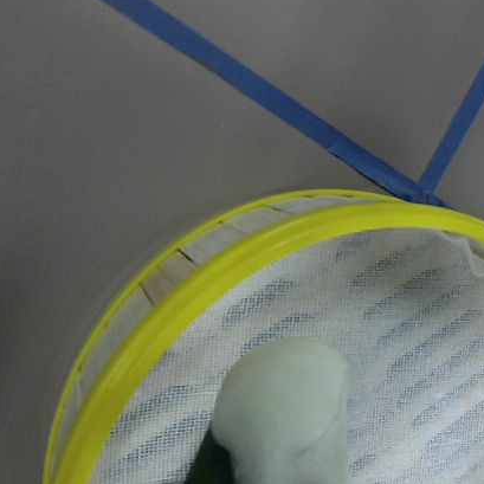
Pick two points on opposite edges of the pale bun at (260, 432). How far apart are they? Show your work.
Physical span ≈ 3.6 cm
Edges: (212, 433), (347, 431)
Apparent span = √((347 − 212)² + (433 − 431)²) = 135 px
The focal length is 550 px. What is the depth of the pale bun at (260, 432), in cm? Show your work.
Depth = focal length × physical span ÷ apparent span = 550 × 3.6 ÷ 135 = 14.7 cm
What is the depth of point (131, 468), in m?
0.184
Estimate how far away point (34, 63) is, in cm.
18.5
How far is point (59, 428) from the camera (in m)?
0.186
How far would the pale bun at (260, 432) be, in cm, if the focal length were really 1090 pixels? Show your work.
Depth = focal length × physical span ÷ apparent span = 1090 × 3.6 ÷ 135 = 29.1 cm
